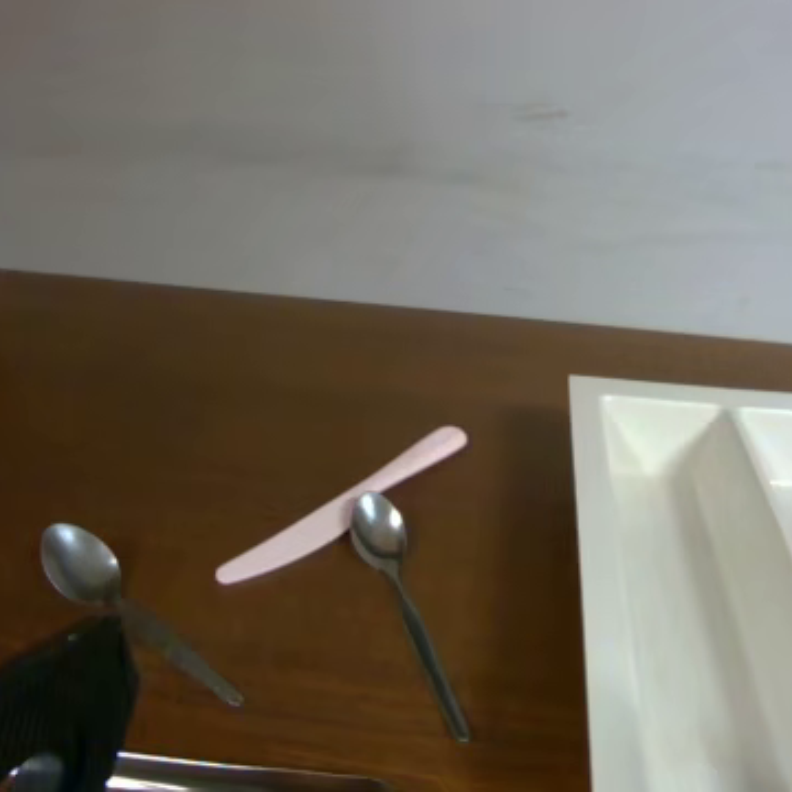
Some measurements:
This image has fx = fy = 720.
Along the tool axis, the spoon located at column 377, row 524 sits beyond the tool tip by 8.5 inches.
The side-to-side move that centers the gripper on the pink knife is 3.2 inches left.
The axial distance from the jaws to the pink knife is 9.1 inches.
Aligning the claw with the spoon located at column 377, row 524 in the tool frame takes 1.9 inches left and 5.4 inches down.
